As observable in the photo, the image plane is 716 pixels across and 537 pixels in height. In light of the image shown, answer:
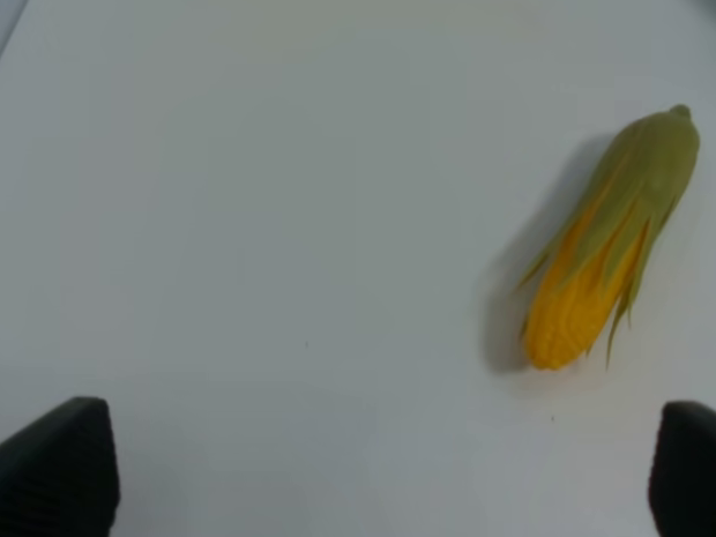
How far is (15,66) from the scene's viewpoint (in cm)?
37.1

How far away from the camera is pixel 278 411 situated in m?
0.31

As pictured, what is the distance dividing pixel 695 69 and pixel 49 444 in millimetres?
403

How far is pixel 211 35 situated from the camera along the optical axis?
383mm

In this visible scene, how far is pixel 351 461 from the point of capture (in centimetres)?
30.1

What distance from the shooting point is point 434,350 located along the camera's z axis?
1.058ft

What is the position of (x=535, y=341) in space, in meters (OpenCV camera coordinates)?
(0.071, 0.029, 0.284)

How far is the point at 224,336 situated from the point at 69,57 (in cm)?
17.8

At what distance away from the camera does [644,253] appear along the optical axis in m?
0.29

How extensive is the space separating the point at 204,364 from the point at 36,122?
0.16 m

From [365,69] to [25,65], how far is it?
179mm

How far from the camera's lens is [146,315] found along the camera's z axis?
0.32 metres

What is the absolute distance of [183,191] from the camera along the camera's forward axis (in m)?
0.34

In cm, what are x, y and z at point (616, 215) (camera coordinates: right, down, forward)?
(10.7, -2.2, 29.3)
